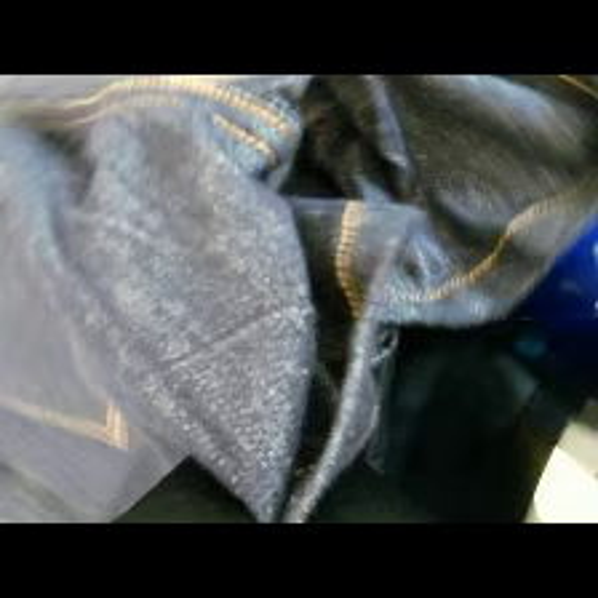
Q: So how far away from us is point (364, 476) in this picture? I need it in cm.
A: About 14.3 cm from the camera.
Q: Range to point (188, 505)? I need it in cm.
A: It's roughly 12.9 cm from the lens.
Q: Find the distance between point (375, 481) and the camera. I need it in cm.
A: It's roughly 14.1 cm from the lens.
Q: what is distance of point (209, 495) to the camera
I need it in cm.
A: Looks like 13.3 cm.
Q: Roughly how far is point (375, 481) from point (364, 476) in the actual scene? I need it in cm.
A: Roughly 0.3 cm.
